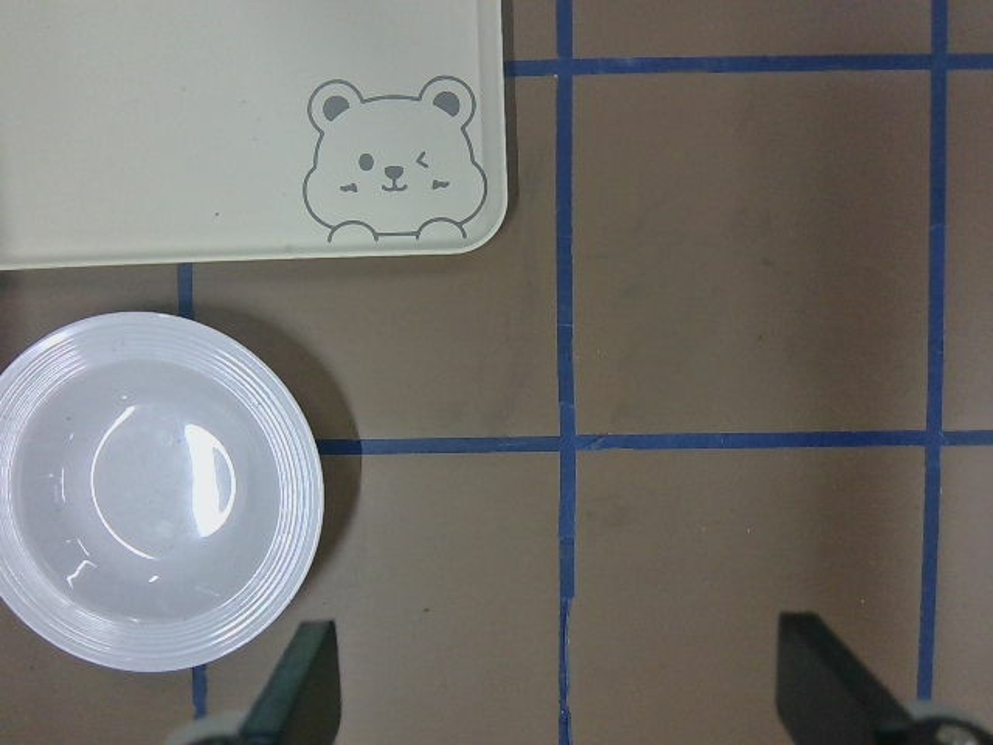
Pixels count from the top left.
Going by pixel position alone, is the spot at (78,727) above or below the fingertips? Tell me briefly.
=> The spot at (78,727) appears below the fingertips in the picture.
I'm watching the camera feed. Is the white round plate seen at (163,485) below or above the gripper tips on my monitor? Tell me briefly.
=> The white round plate seen at (163,485) appears above the gripper tips in the 2D image.
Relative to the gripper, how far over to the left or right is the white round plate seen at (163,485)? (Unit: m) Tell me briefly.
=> My estimate is 0.233 meters left.
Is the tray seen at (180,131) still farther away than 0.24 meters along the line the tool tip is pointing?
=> Yes.
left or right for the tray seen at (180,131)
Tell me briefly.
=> Pretty sure it's left.
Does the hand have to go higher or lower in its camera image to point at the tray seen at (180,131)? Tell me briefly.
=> Up, in its own frame.
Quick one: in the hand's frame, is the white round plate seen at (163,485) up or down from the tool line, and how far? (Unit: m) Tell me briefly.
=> Go 0.044 meters down.
